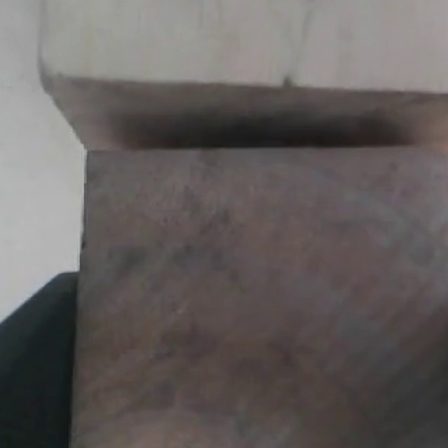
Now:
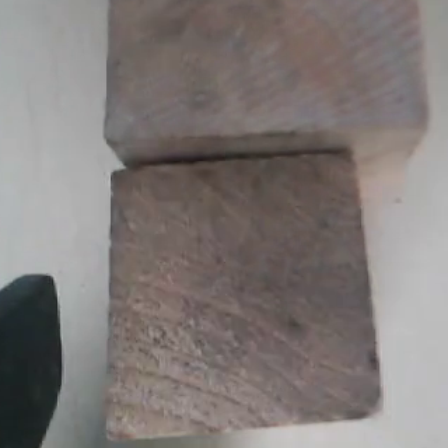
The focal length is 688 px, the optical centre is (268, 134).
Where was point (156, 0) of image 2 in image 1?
[135, 355]
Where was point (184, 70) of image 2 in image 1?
out of view
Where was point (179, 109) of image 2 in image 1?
out of view
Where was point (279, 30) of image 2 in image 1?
[293, 403]
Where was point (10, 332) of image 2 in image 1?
on the gripper
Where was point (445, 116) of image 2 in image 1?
hidden
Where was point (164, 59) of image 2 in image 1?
out of view
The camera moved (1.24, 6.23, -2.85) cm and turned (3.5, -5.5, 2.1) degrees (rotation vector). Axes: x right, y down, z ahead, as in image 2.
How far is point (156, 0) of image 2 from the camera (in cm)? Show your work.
Match in image 1: (135, 355)
Lens distortion: small
With the camera's turn undone = (135, 355) rotated by (-3.5, 5.5, -2.1) degrees = (209, 403)
Shift in y = 403 − 0 = 403 px
Pixels from centre = 403 − 134 = 269 px
Depth = (focal length × move down − pixels from centre × move ahead) / shift = (688 × 6.23 − 269 × (-2.85)) / 403 = (4286.24 − (-766.65)) / 403 = 5052.89 / 403 = 12.5 cm
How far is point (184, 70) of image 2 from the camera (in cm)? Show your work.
Match in image 1: out of view, so can't triangulate
Depth by eye ≈ 12.1 cm
